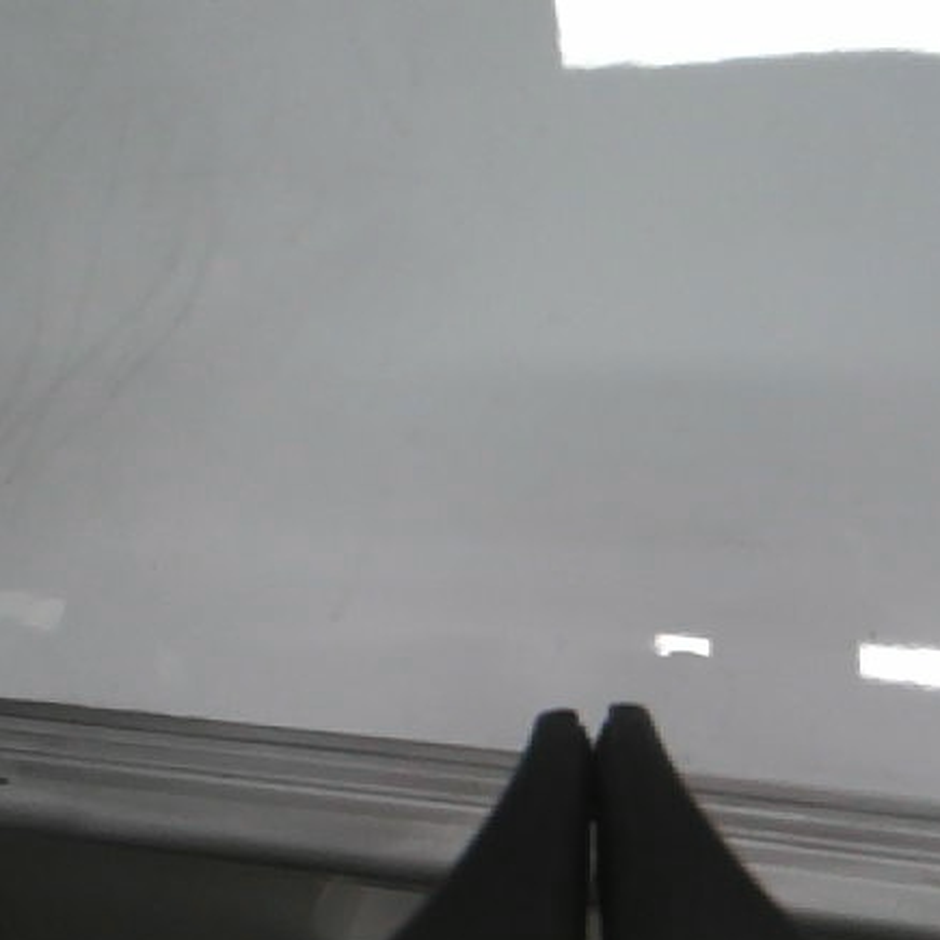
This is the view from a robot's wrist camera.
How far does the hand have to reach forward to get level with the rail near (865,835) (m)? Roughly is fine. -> 0.03m.
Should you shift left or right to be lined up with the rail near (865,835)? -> Right.
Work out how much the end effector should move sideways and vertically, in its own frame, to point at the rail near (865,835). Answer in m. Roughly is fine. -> 0.04m right, 0.03m down.
